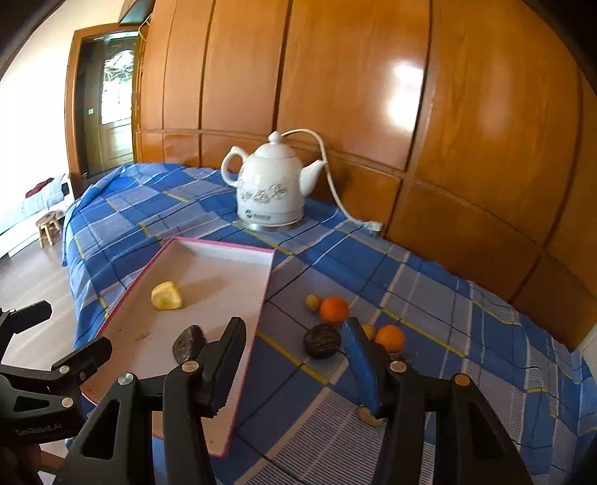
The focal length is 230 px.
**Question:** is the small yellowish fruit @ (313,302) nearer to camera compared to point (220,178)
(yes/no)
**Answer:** yes

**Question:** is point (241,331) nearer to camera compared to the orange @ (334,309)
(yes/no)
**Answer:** yes

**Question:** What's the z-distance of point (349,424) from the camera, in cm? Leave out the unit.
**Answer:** 19.2

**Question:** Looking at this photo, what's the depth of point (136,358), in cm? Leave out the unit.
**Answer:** 20.8

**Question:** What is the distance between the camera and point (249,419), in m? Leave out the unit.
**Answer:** 0.184

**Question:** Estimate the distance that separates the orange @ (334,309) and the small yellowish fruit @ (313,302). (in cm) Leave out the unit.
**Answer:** 3.5

